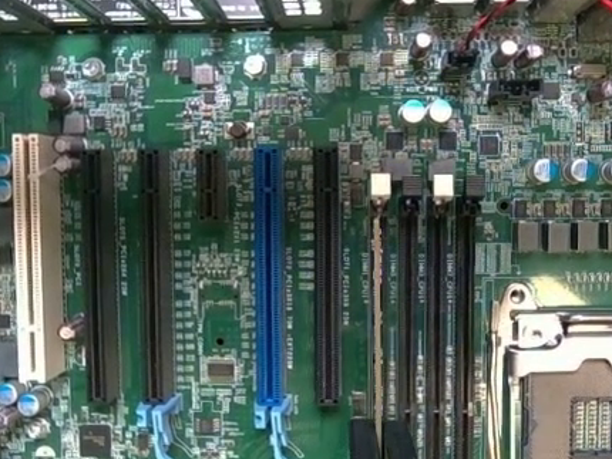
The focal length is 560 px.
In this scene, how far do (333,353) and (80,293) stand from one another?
9.5 cm

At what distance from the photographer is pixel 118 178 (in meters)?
0.21

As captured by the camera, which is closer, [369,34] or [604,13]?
[604,13]

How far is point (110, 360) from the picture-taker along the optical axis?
207 mm

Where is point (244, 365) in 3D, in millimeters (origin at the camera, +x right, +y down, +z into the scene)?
(-22, 50, 207)

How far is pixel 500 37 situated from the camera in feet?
0.64

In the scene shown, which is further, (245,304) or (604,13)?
(245,304)

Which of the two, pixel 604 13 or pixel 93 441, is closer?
pixel 604 13

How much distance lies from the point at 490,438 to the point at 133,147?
167mm

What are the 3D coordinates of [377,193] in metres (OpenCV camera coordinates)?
(0.024, -0.012, 0.182)

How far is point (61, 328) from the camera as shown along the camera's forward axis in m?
0.20

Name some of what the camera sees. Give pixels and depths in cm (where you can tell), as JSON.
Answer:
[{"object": "ram", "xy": [379, 304]}, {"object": "CPU socket", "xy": [595, 404], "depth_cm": 19.6}]

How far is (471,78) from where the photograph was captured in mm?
196

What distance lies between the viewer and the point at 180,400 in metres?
0.21

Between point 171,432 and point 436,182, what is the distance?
13.1cm

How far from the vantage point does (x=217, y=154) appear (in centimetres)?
20.0

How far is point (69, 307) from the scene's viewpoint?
209 mm

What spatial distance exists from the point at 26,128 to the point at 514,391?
0.20 m
